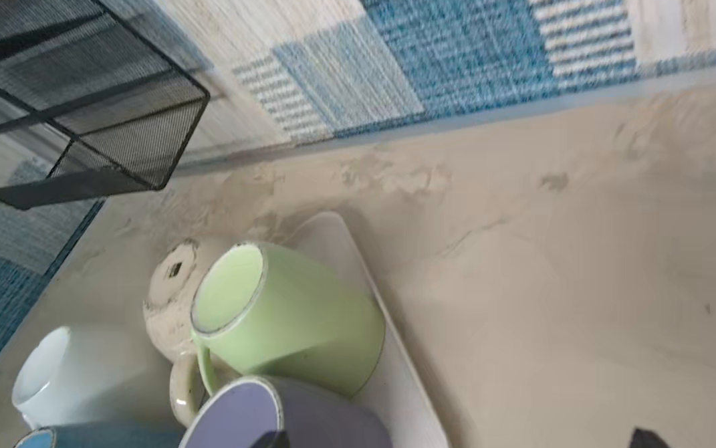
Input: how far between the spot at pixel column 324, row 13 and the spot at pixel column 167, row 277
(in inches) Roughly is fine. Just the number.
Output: 10
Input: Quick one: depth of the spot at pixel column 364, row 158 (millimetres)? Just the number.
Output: 473
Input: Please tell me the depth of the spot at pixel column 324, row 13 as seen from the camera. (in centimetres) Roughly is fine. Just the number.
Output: 42
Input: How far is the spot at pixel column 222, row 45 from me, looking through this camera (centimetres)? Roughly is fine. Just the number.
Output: 51
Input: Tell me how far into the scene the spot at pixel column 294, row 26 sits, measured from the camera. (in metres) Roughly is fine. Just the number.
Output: 0.45
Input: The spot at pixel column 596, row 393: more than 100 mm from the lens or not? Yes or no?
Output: Yes.
